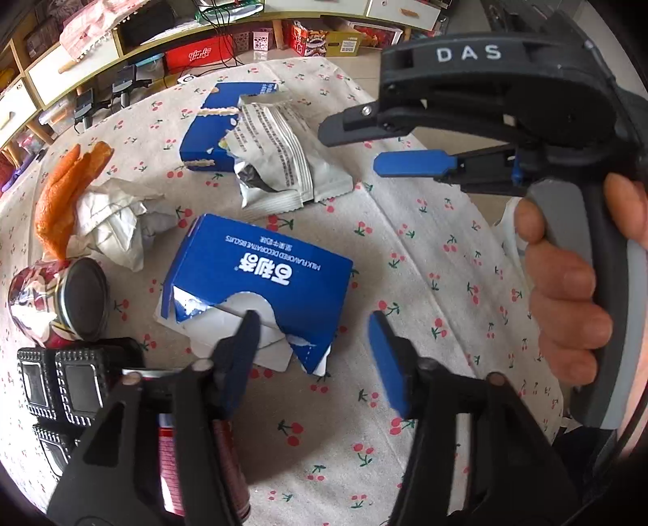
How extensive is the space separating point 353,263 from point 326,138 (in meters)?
0.077

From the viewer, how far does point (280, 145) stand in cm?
14.0

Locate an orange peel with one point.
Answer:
(60,194)

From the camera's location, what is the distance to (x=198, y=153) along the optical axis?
14.6cm

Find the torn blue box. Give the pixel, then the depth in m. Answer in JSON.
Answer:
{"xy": [259, 279], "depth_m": 0.123}

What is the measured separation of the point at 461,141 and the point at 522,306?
83.5 centimetres

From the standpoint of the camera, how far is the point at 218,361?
3.05 inches

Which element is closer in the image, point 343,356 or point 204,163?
point 343,356

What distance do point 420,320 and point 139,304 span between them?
18.0 centimetres

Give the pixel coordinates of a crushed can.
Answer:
[56, 295]

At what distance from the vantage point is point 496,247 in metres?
0.187

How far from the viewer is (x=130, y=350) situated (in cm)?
11.0

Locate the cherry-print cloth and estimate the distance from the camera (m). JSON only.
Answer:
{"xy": [425, 251], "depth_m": 0.166}

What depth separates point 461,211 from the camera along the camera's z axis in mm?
193

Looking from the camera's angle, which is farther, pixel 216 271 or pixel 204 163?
pixel 204 163

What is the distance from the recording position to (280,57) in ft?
2.604

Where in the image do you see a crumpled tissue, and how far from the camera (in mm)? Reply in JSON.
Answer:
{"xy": [117, 218], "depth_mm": 105}

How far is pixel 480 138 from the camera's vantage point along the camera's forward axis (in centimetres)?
79.5

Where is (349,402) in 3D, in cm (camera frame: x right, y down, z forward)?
(2.1, 8.6, 12.5)

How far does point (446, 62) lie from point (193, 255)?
0.139 meters

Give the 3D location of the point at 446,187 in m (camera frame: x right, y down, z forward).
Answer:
(0.121, -0.061, 0.200)

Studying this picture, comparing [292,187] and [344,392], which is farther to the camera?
[292,187]
